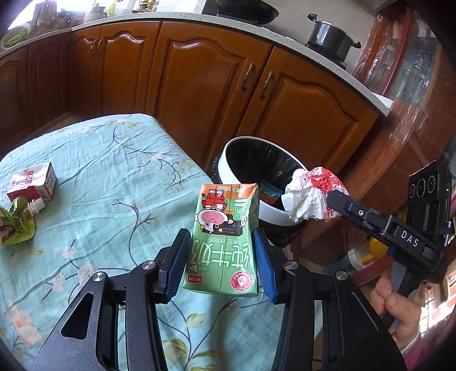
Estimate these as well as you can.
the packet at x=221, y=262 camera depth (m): 0.101
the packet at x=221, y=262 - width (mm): 40
